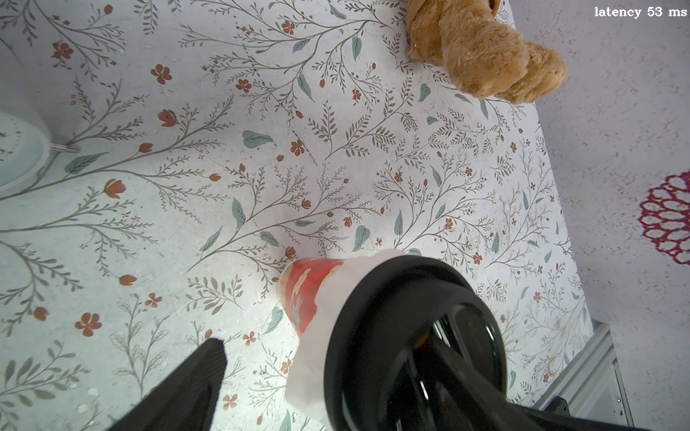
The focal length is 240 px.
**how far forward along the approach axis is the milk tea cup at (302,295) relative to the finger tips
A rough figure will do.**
7 cm

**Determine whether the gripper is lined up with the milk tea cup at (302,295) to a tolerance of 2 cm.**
nope

